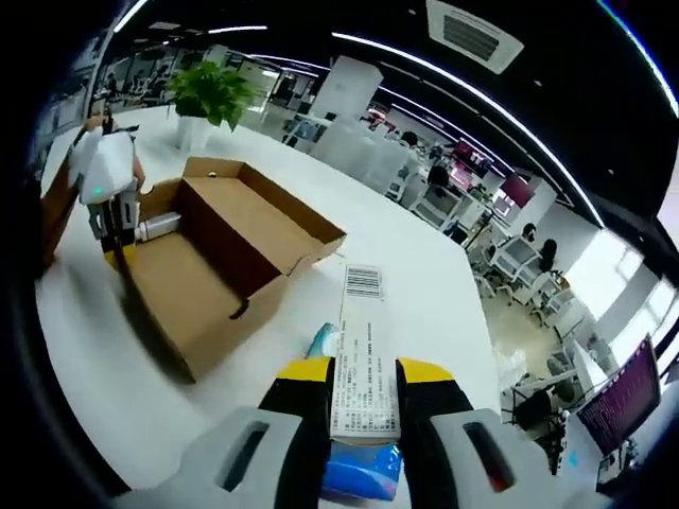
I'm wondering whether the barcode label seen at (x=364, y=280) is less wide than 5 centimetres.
yes
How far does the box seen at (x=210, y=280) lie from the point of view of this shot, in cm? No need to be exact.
29 centimetres
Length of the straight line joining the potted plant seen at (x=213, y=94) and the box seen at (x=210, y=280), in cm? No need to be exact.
62 centimetres
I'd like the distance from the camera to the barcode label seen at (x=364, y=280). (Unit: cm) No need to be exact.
14 centimetres
